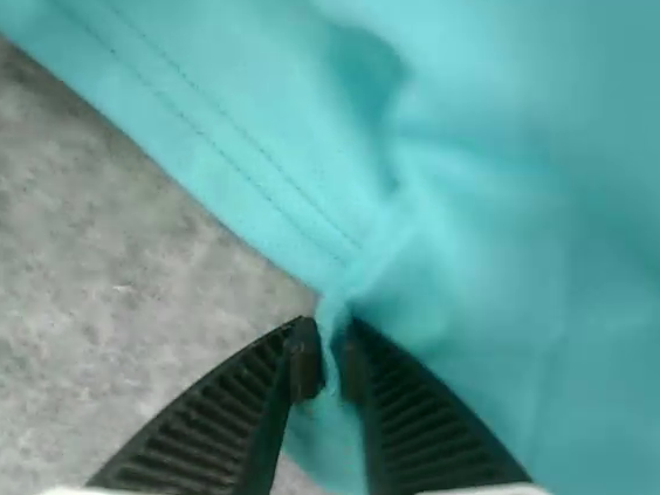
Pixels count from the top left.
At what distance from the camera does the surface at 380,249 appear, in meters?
0.111

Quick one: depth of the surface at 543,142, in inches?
4.3

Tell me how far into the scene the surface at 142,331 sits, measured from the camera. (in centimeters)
11.9

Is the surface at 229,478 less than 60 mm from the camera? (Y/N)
N

